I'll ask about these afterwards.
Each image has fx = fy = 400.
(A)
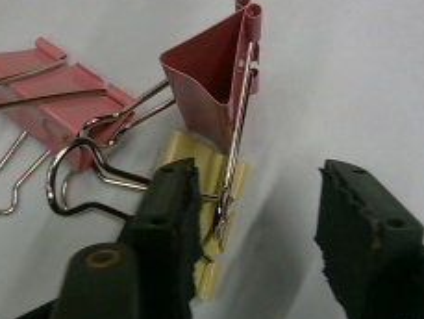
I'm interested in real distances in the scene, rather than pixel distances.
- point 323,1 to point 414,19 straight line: 1.2 inches.
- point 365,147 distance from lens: 5.0 inches.
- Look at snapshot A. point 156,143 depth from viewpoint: 5.2 inches.
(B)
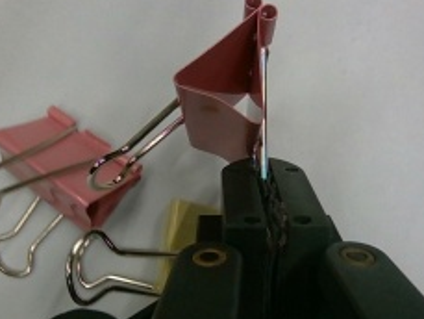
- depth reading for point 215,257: 3.0 inches.
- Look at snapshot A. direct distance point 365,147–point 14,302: 4.7 inches.
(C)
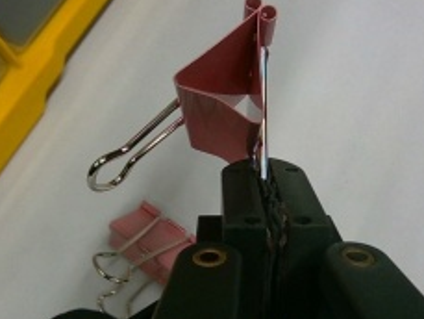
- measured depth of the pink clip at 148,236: 7.4 inches.
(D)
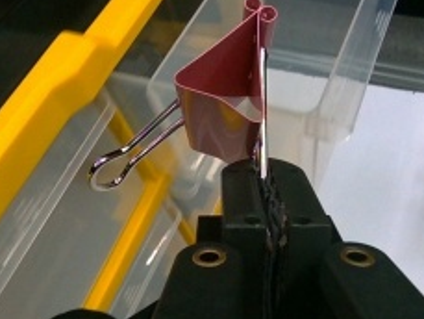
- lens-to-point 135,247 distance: 8.6 inches.
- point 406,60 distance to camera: 50.8 inches.
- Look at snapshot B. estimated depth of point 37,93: 6.1 inches.
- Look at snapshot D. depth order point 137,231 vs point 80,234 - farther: Point 137,231.
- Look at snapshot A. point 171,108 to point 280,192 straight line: 1.8 inches.
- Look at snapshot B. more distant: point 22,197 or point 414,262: Point 22,197.
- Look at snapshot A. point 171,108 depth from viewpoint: 5.3 inches.
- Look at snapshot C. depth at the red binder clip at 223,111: 3.9 inches.
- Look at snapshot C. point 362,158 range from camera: 8.3 inches.
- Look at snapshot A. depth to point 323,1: 5.6 inches.
